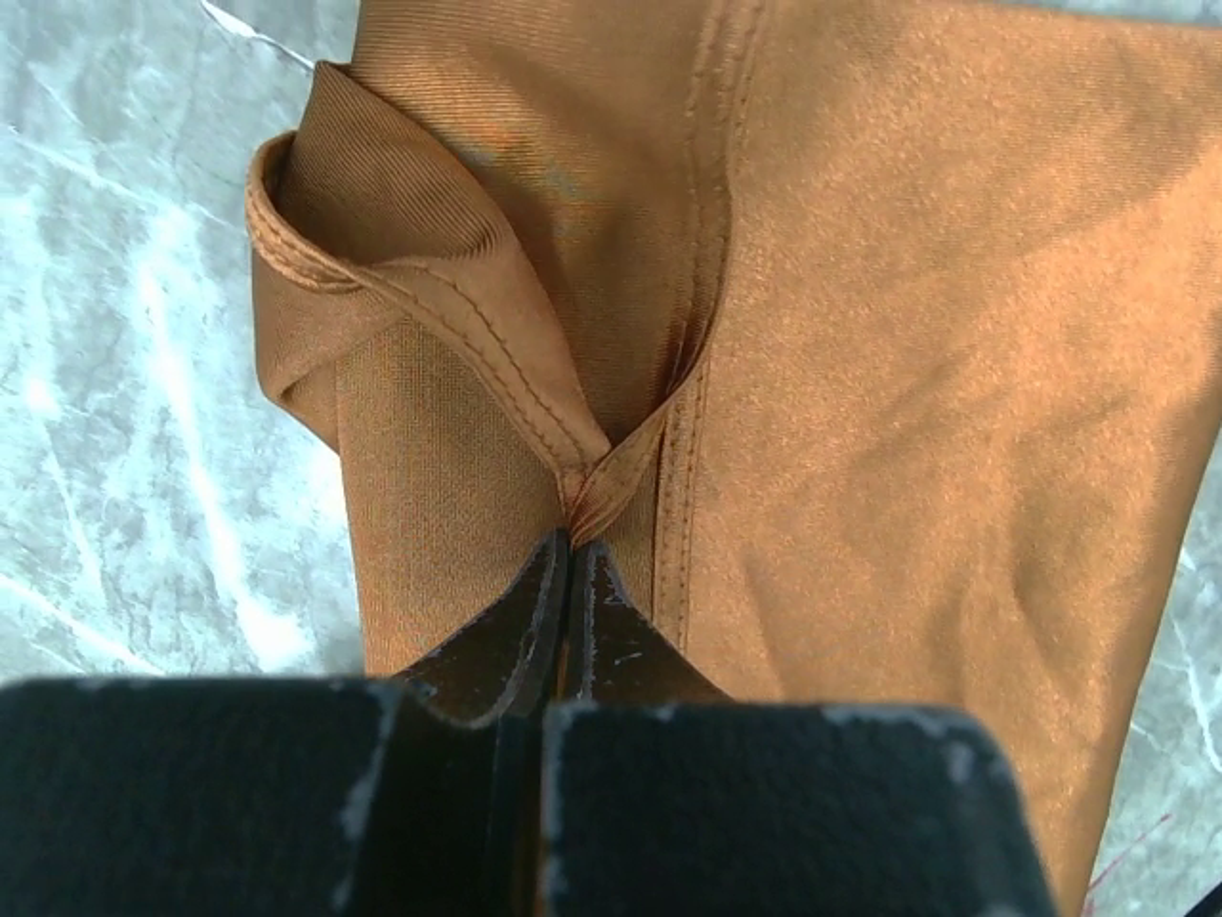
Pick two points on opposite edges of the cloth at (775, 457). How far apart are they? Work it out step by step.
Actual size ~ 17.8 cm
Edges: (340, 457), (1205, 457)
Size in pixels = 1205 - 340 = 865 px
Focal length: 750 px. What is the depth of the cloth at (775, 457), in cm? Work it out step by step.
Depth = focal length * actual size / size in pixels = 750 * 17.8 / 865 = 15.4 cm
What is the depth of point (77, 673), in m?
0.170
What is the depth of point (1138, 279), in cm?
14.2
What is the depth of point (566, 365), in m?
0.136
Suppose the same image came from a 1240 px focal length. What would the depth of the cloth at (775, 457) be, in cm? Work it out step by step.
Depth = focal length * actual size / size in pixels = 1240 * 17.8 / 865 = 25.5 cm
